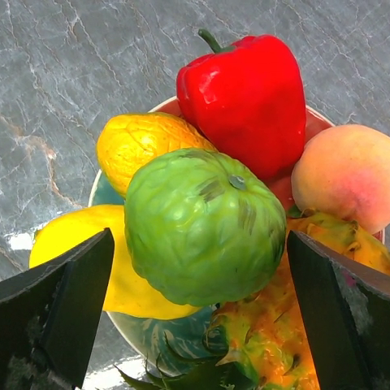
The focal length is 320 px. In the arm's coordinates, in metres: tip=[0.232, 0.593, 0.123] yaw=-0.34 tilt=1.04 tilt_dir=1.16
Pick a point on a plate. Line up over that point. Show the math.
Plate: pixel (161, 337)
Going straight down, the gripper lands at: (200, 240)
Offset right in the picture ~ -0.018 m
Offset up in the picture ~ -0.064 m
Picture right, in the arm's axes = (cos(yaw), sin(yaw)) = (cos(-0.34), sin(-0.34)) = (0.943, -0.333)
Picture up, in the arm's axes = (-sin(yaw), cos(yaw)) = (0.333, 0.943)
Move = offset right * picture right + offset up * picture up = -0.018 * (0.943, -0.333) + (-0.064) * (0.333, 0.943) = (-0.038, -0.054) m
Target = tip + move = (0.232, 0.593) + (-0.038, -0.054) = (0.194, 0.539) m
Distance to move = sqrt((-0.038)**2 + (-0.054)**2) = 0.066 m
Lined up before moving (within 0.02 m)? 0.066 >= 0.02, so no
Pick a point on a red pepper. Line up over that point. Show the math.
Red pepper: pixel (246, 102)
Going straight down, the gripper lands at: (200, 240)
Offset right in the picture ~ 0.028 m
Offset up in the picture ~ 0.077 m
Picture right, in the arm's axes = (cos(yaw), sin(yaw)) = (cos(-0.34), sin(-0.34)) = (0.943, -0.333)
Picture up, in the arm's axes = (-sin(yaw), cos(yaw)) = (0.333, 0.943)
Move = offset right * picture right + offset up * picture up = 0.028 * (0.943, -0.333) + 0.077 * (0.333, 0.943) = (0.052, 0.063) m
Target = tip + move = (0.232, 0.593) + (0.052, 0.063) = (0.284, 0.656) m
Distance to move = sqrt(0.052**2 + 0.063**2) = 0.082 m
Lined up before moving (within 0.02 m)? 0.082 >= 0.02, so no
